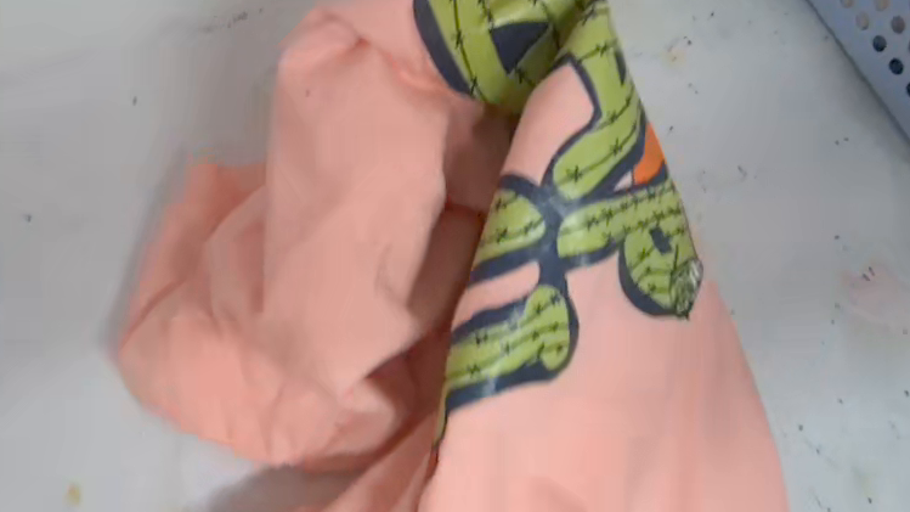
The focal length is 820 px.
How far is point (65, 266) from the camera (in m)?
0.35
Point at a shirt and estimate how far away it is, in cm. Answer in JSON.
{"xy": [486, 476], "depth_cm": 27.1}
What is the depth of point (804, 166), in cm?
42.5
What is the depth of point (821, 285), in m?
0.39
